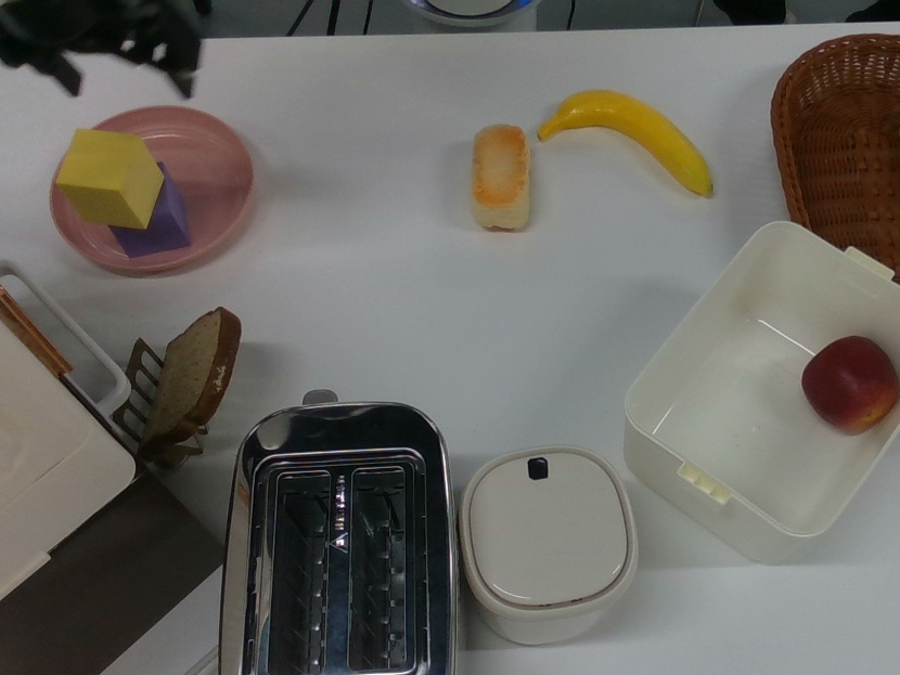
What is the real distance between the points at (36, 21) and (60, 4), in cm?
2.0
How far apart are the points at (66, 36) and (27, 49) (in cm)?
10.5
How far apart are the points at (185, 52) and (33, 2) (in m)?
0.111
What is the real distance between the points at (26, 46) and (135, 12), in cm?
11.6
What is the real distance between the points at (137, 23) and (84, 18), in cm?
4.2
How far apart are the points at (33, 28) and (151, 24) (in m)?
0.074
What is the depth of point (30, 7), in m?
0.612
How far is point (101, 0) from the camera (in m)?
0.650
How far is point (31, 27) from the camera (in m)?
0.632
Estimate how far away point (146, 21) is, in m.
0.667
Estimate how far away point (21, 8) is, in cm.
61.2
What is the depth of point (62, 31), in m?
0.641
